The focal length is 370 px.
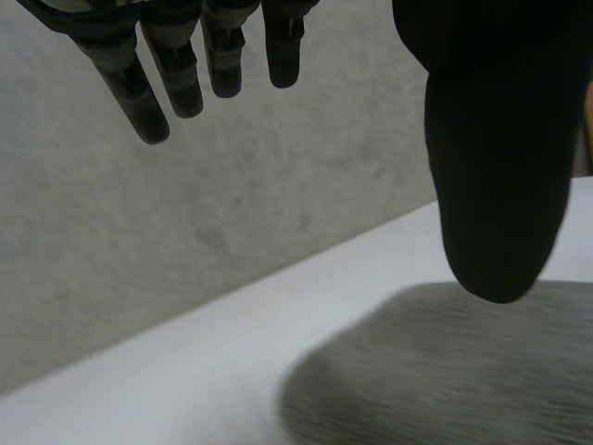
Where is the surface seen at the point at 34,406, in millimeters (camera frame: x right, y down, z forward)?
(-324, 223, 445)

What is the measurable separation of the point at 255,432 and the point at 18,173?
0.492 metres

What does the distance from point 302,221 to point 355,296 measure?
0.280 metres

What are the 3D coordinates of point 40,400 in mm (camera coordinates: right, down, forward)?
(-325, 222, 455)

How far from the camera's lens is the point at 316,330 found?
393mm

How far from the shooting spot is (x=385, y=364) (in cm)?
29.4

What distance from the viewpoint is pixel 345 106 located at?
0.743 metres

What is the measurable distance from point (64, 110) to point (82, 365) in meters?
0.376

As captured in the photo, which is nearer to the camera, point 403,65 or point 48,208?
point 48,208

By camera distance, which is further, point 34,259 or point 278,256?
point 278,256

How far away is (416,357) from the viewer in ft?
0.954

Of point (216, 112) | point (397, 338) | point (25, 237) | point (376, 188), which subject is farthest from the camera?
point (376, 188)

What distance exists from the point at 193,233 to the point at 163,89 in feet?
0.785

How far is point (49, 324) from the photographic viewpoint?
52.9cm

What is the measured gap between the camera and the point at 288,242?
2.275 feet

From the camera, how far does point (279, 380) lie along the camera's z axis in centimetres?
32.3

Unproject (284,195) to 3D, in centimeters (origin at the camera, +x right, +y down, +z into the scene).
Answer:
(-2.4, -5.8, 68.9)

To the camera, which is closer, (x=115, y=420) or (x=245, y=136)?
(x=115, y=420)

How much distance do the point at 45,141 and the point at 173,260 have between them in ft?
0.831

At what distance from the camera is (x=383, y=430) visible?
0.229 metres

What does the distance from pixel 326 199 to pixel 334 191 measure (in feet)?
0.080

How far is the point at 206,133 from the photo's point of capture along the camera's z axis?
62.3 cm

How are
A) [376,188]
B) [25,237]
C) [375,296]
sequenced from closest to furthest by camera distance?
1. [375,296]
2. [25,237]
3. [376,188]
